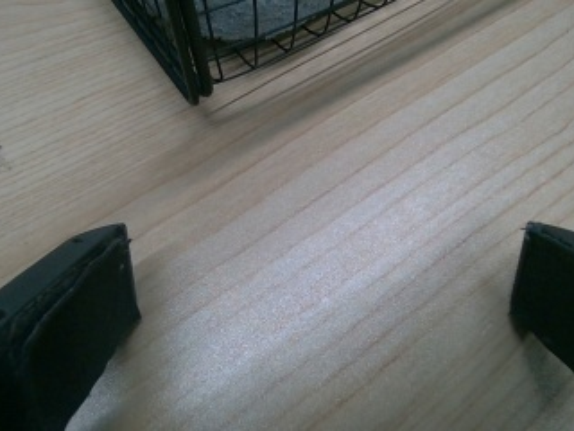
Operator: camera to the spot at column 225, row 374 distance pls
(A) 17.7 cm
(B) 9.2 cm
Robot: B
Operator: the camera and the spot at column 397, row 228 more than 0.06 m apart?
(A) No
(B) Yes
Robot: B
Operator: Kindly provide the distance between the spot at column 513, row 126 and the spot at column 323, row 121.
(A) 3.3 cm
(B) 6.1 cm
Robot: B
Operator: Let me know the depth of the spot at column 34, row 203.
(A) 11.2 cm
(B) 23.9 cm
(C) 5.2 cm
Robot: A
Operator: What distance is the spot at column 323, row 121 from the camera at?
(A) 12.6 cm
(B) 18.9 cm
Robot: A
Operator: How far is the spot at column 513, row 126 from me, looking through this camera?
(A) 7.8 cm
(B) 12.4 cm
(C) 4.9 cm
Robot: B
